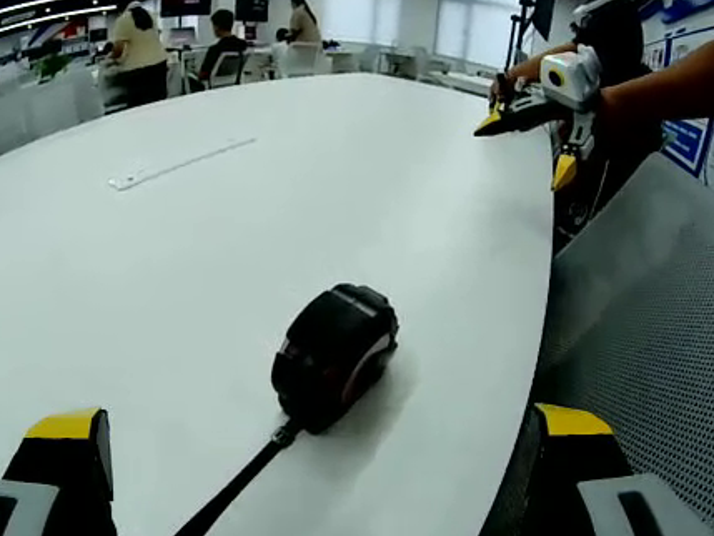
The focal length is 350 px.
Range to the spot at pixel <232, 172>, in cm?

53.1

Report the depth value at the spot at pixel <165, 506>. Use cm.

15.8

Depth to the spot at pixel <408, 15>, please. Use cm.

508.9

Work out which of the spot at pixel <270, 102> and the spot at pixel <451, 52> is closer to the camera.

spot at pixel <270, 102>

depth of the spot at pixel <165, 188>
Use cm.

46.7

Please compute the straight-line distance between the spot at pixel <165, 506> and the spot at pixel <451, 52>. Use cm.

654.6

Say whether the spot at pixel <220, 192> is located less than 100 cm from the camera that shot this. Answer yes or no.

yes

